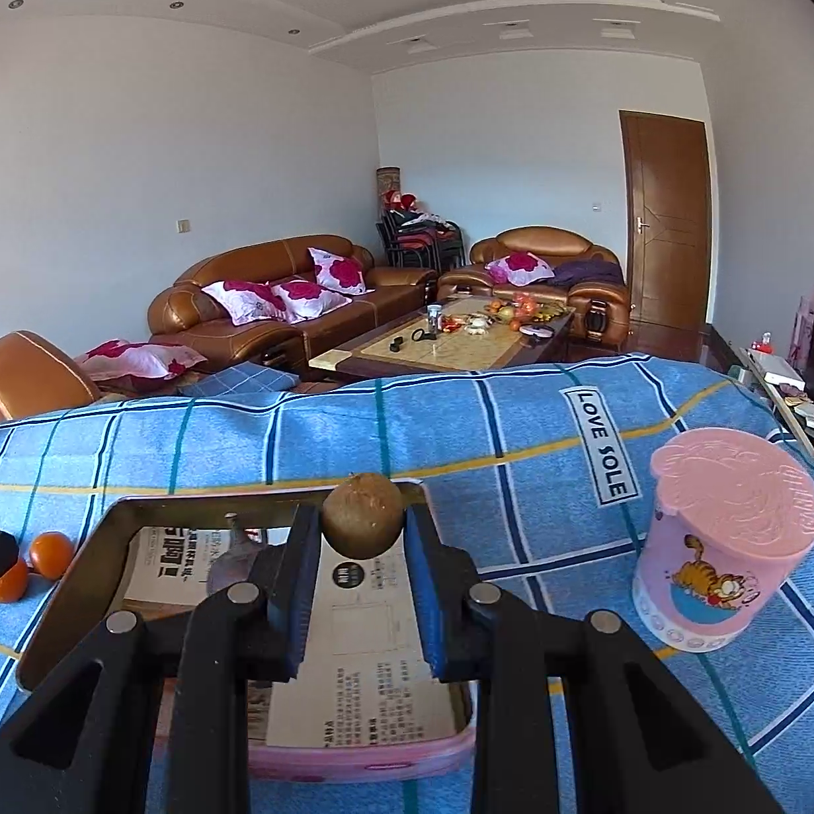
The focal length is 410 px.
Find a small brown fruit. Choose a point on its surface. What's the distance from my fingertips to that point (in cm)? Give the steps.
Where the fingertips would meet: at (361, 521), depth ~ 12.9 cm
Small brown fruit: at (362, 514), depth ~ 11.3 cm
Forward = object depth - fingertip depth = 11.3 - 12.9 = -1.6 cm
Right of the fingertips ~ 0.0 cm
Down from the fingertips ~ -0.7 cm
Straight-line distance = sqrt(forward**2 + right**2 + down**2) = sqrt((-1.6)**2 + 0.0**2 + (-0.7)**2) = 1.7 cm
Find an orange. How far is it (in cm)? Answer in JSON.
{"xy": [50, 549], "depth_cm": 21.4}
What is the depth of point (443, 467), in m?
0.265
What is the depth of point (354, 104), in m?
3.414
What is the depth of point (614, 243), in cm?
304.6
